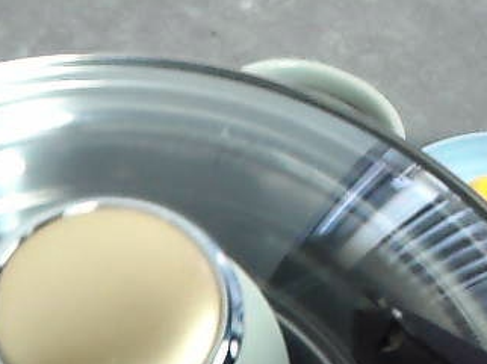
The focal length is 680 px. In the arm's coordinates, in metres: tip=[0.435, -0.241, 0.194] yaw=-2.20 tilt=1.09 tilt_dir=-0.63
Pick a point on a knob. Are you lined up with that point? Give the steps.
Knob: pixel (108, 360)
Going straight down, the gripper lands at: (147, 316)
Error right in the image ~ -0.006 m
Error up in the image ~ -0.018 m
Image right, in the arm's axes = (cos(yaw), sin(yaw)) = (cos(-2.20), sin(-2.20)) = (-0.589, -0.808)
Image up, in the arm's axes = (-sin(yaw), cos(yaw)) = (0.808, -0.589)
Move = error right * image right + error up * image up = -0.006 * (-0.589, -0.808) + (-0.018) * (0.808, -0.589) = (-0.011, 0.015) m
New position = tip + move = (0.435, -0.241) + (-0.011, 0.015) = (0.424, -0.226) m
Distance to move = sqrt((-0.011)**2 + 0.015**2) = 0.019 m
Lined up (within 0.02 m)? 0.019 < 0.02, so yes
